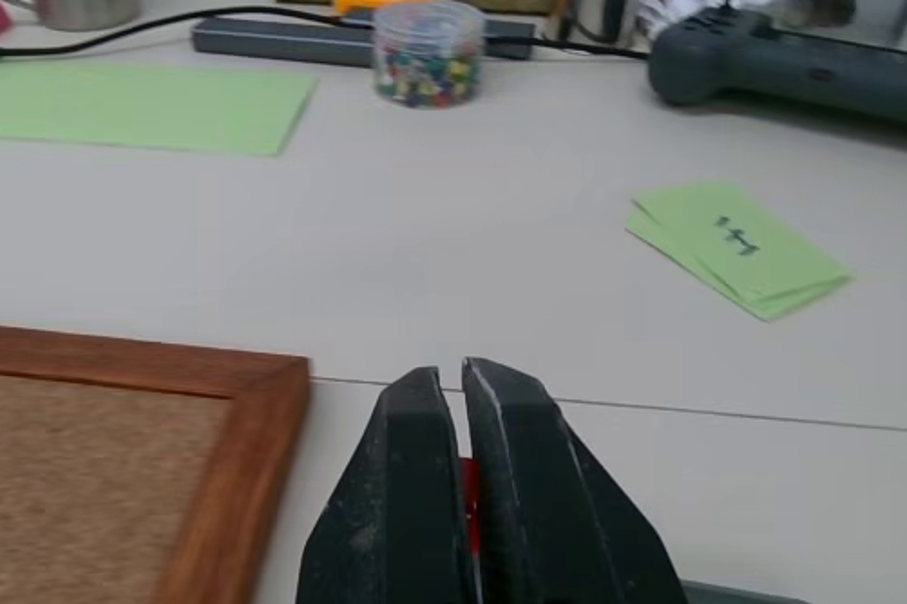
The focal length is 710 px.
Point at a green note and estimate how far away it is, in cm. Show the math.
Pixel: (708, 226)
Endpoints: (657, 192), (815, 299)
Size in pixels = √((815 − 657)² + (299 − 192)²) = 191 px
True size ≈ 8.3 cm
Distance from the camera = focal length × true size / size in pixels = 710 × 8.3 / 191 = 30.9 cm
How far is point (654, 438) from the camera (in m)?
0.213
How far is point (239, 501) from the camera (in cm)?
17.2
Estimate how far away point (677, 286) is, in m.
0.272
